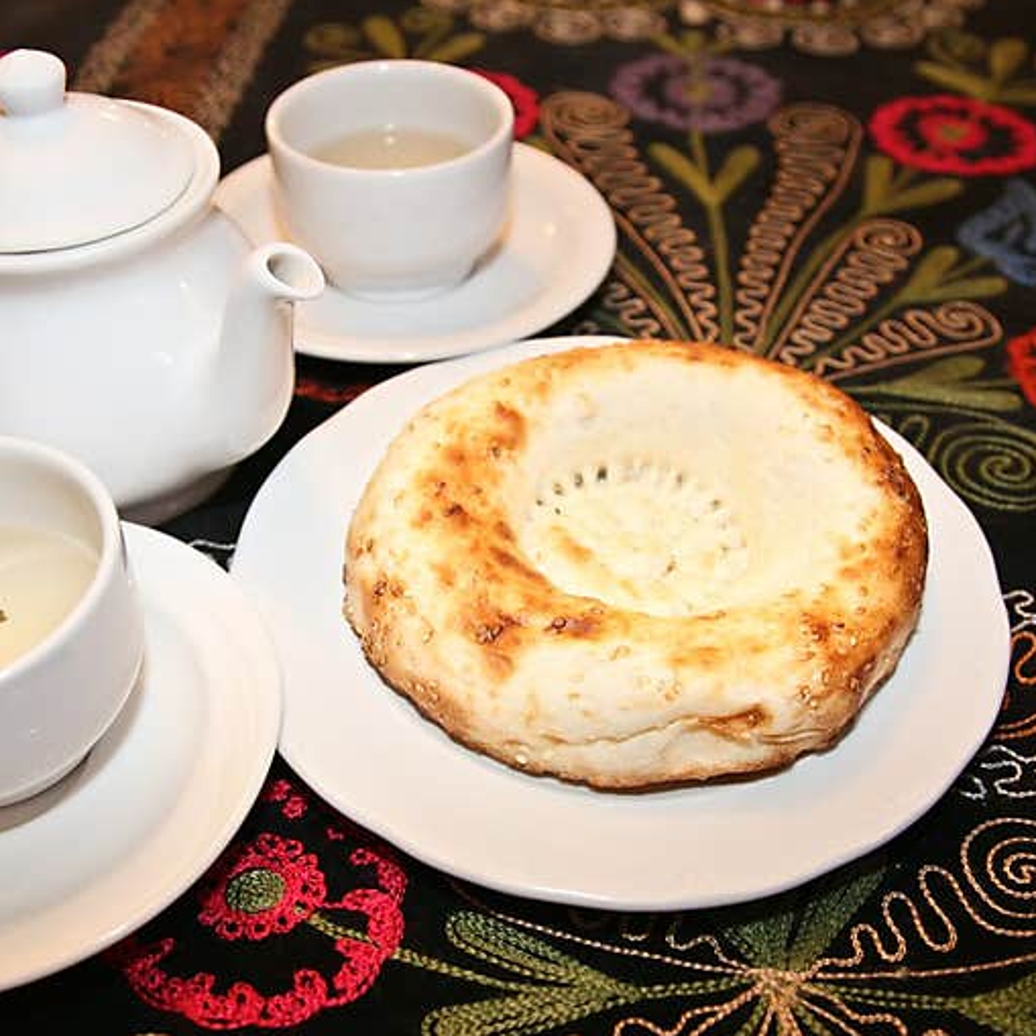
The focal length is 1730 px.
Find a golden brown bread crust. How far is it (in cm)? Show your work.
Pixel: (640, 562)
Edge pixels: (347, 566), (925, 558)
Apparent size = √((925 - 347)² + (566 - 558)²) = 578 px
Real size ≈ 16.1 cm
Distance = focal length · real size / apparent size = 1730 · 16.1 / 578 = 48.2 cm
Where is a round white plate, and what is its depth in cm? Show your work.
Pixel: (568, 815)
Edge pixels: (281, 650), (953, 778)
Apparent size = √((953 - 281)² + (778 - 650)²) = 684 px
Real size ≈ 18.2 cm
Distance = focal length · real size / apparent size = 1730 · 18.2 / 684 = 46.0 cm
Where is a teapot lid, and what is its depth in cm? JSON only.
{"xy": [45, 165], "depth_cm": 47.5}
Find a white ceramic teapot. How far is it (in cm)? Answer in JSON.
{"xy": [78, 285], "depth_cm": 48.9}
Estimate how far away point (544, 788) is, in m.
0.459
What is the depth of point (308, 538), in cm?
52.1
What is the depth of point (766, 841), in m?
0.443
